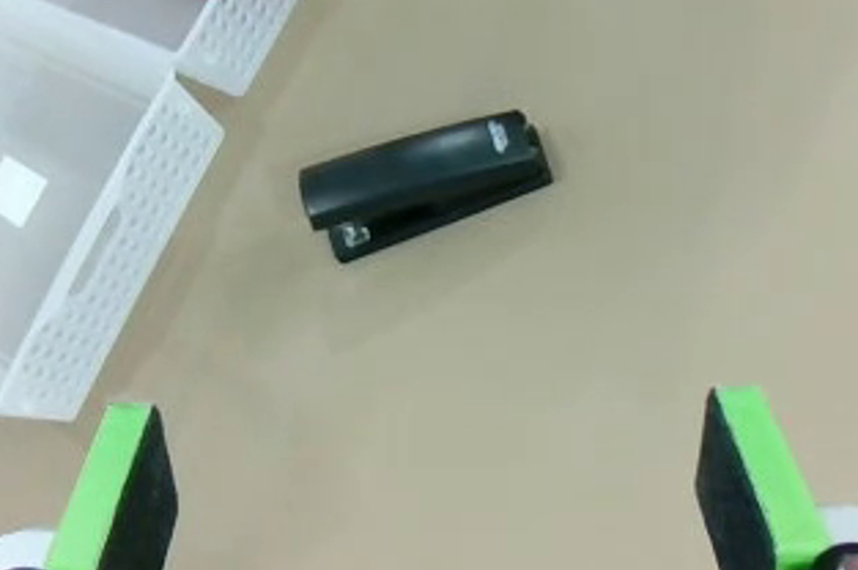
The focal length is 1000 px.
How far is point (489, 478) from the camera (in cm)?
44.1
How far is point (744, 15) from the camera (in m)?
0.482
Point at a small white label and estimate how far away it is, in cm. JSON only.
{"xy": [15, 193], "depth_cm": 61.8}
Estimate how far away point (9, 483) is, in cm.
53.7
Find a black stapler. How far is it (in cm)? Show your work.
Location: (374, 198)
Opposite edges: (312, 220), (538, 144)
Size in the image = sqrt((538 - 312)^2 + (220 - 144)^2) = 238 px
Real size ≈ 11.2 cm
Distance = focal length * real size / size in the image = 1000 * 11.2 / 238 = 47.1 cm
